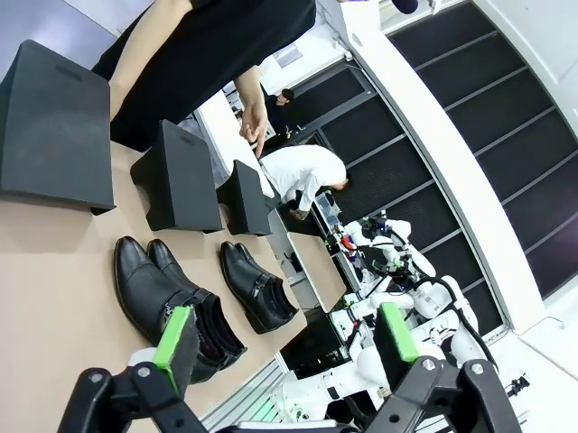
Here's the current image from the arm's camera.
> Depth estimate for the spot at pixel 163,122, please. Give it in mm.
Approximately 676 mm.
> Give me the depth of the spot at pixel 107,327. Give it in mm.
The depth is 414 mm.
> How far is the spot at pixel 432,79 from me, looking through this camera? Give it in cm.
The camera is 428.3 cm from the spot at pixel 432,79.
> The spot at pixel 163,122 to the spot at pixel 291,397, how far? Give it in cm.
I get 91.6 cm.
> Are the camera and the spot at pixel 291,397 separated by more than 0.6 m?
Yes.
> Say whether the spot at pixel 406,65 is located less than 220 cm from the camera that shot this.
No.
